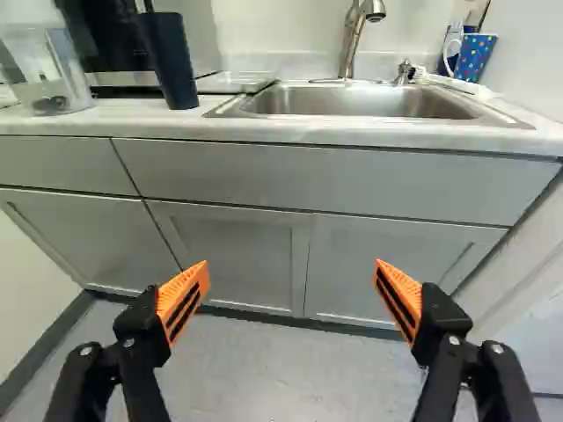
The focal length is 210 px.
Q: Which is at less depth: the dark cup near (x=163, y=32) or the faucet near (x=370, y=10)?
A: The dark cup.
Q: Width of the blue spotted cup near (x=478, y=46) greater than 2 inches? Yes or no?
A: Yes.
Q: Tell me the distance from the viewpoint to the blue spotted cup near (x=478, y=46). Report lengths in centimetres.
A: 54.4 centimetres.
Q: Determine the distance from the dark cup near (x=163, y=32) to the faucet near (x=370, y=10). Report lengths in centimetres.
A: 44.9 centimetres.
